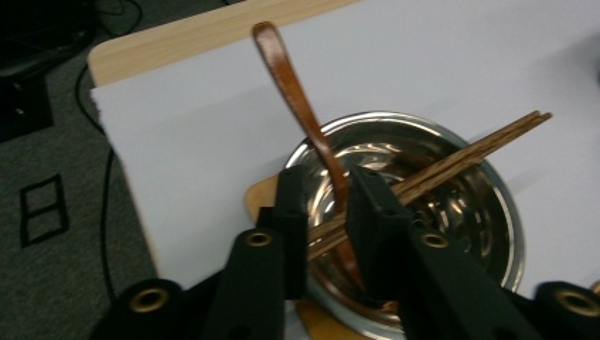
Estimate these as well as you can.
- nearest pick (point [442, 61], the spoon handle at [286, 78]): The spoon handle at [286, 78]
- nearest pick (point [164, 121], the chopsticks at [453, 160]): The chopsticks at [453, 160]
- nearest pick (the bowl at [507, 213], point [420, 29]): The bowl at [507, 213]
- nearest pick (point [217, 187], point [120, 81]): Point [217, 187]
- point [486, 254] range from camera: 17.4 cm
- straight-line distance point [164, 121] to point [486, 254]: 25.2 cm
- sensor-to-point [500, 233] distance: 17.0 cm
